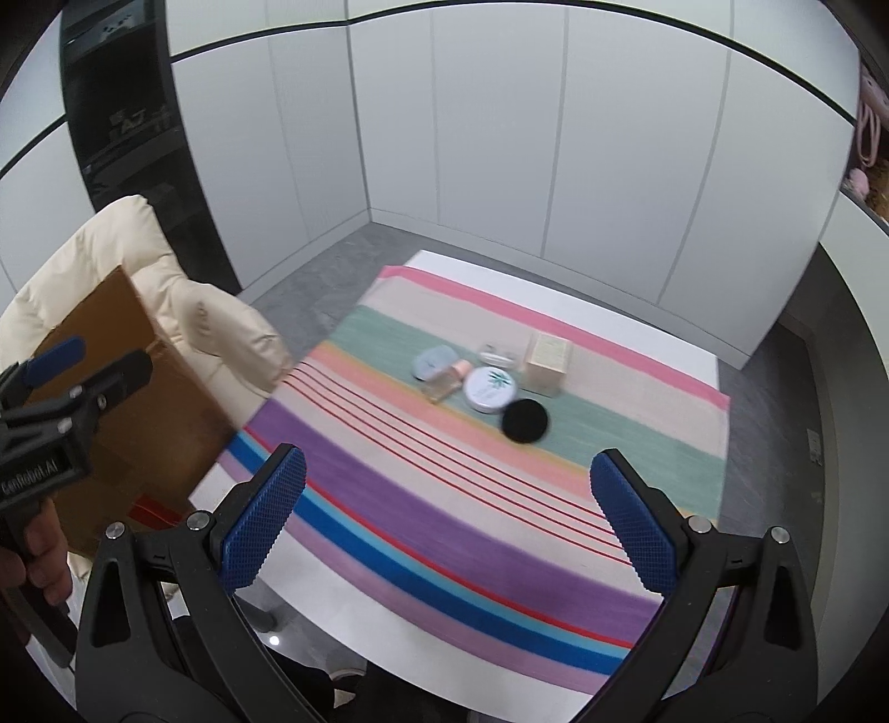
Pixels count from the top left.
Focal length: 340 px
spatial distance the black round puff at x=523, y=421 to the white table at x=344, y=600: 26.1 cm
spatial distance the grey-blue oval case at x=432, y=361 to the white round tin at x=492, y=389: 8.1 cm
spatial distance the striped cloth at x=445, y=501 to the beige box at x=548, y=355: 18.8 cm
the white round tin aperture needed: 5.9 cm
